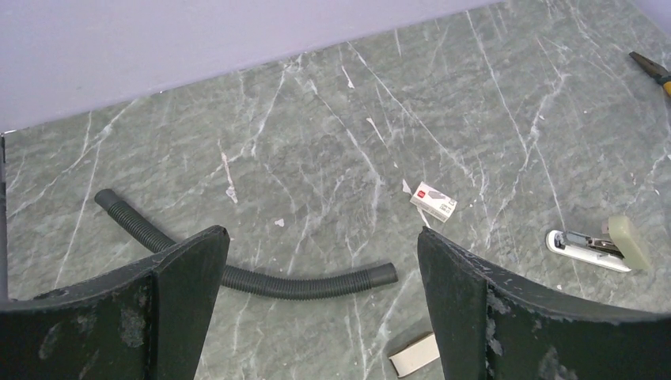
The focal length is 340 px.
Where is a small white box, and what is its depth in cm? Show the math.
Pixel: (430, 199)
Opposite edges: (416, 191), (451, 213)
Size in pixels = sqrt((451 - 416)**2 + (213 - 191)**2) = 41 px
True size ~ 5.3 cm
Depth = focal length * true size / size in pixels = 340 * 5.3 / 41 = 44.0 cm
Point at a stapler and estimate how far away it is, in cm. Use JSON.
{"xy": [618, 253], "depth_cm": 41.6}
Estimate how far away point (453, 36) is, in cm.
60.3
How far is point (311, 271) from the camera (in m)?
0.422
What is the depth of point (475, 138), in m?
0.514
